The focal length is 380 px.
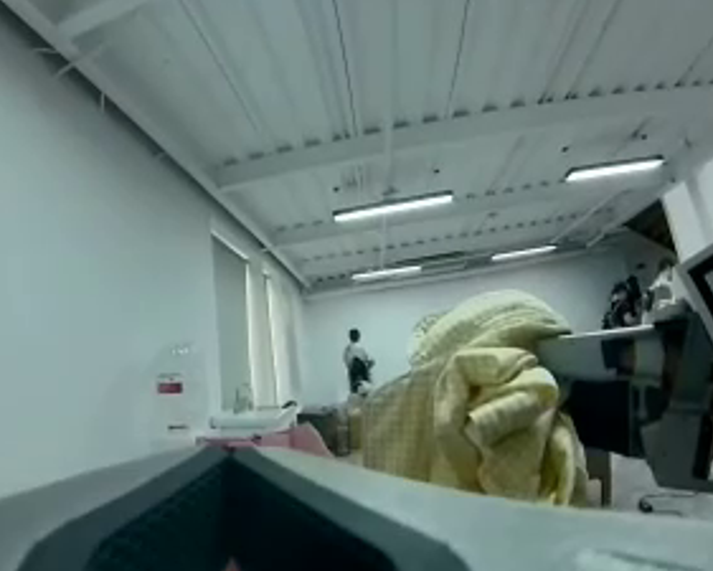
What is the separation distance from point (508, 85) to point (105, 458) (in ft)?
11.188

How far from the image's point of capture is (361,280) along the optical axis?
5.511 meters

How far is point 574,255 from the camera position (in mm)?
5670

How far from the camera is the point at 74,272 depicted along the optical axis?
1.405 m

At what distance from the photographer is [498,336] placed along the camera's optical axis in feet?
0.922

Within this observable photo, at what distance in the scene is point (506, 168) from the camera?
4.066 meters

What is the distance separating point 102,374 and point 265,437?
853 millimetres

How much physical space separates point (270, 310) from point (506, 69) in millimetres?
3388

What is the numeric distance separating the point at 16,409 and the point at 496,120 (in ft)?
11.298

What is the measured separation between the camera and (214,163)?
290.3 cm

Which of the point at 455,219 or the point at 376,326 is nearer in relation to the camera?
the point at 455,219

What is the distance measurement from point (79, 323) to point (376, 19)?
2.185 metres

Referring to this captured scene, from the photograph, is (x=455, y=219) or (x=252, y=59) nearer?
(x=252, y=59)

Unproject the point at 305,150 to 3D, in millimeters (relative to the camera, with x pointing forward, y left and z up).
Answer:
(2943, 365, 1070)

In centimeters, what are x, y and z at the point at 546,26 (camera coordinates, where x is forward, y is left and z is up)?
(213.1, -127.8, 152.5)

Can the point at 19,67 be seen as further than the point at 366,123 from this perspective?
No

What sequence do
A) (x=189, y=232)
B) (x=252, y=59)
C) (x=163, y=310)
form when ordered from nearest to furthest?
1. (x=252, y=59)
2. (x=163, y=310)
3. (x=189, y=232)

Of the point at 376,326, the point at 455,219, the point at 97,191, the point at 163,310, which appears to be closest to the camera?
the point at 97,191

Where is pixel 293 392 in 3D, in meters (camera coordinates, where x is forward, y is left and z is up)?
(4.956, 0.782, -1.410)

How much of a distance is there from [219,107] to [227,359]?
2162 mm

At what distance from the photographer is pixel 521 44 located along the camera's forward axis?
2.262 metres

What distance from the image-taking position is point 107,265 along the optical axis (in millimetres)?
1661

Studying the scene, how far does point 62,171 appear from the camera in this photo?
136.3cm
